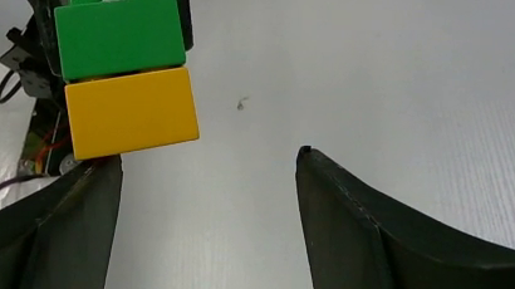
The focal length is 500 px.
<question>Straight-line from the fingertips, is the tall green plastic brick located at (128, 34) at most 8.1 cm away? True or false?</question>
<answer>true</answer>
<question>Measured directly from the gripper's fingertips, is the yellow lego located at (119, 114) at most 8 cm away? True or false?</question>
<answer>true</answer>
